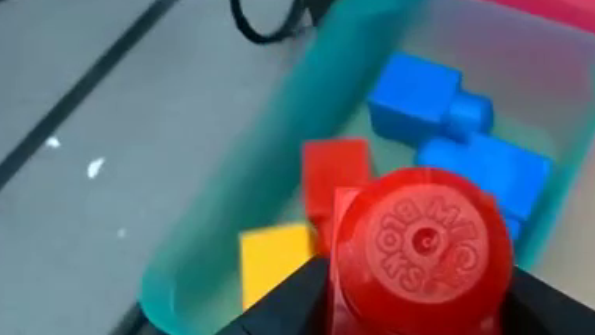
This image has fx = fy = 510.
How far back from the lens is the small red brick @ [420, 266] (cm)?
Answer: 7.2 centimeters
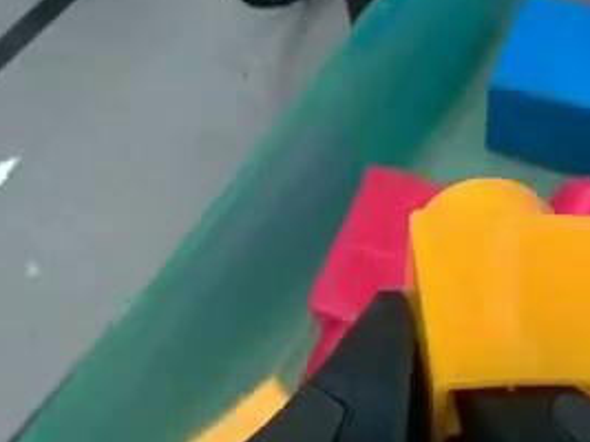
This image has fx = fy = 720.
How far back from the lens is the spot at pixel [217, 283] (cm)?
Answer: 15.8 centimeters
